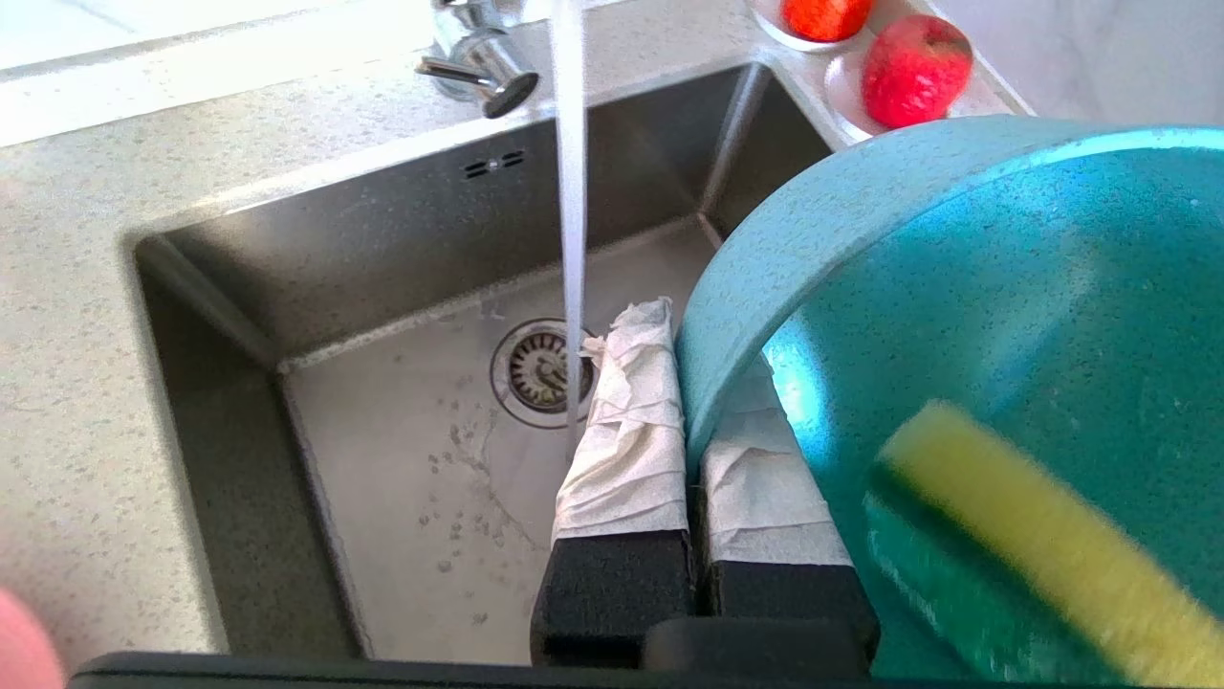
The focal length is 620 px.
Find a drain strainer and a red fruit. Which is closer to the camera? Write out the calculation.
Drain strainer: at (529, 355), depth ≈ 62.5 cm
Red fruit: at (920, 55), depth ≈ 45.1 cm
Compare the depths: 45.1 < 62.5
Answer: red fruit
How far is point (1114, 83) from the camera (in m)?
0.48
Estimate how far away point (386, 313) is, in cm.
59.8
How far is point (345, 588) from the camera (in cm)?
51.6
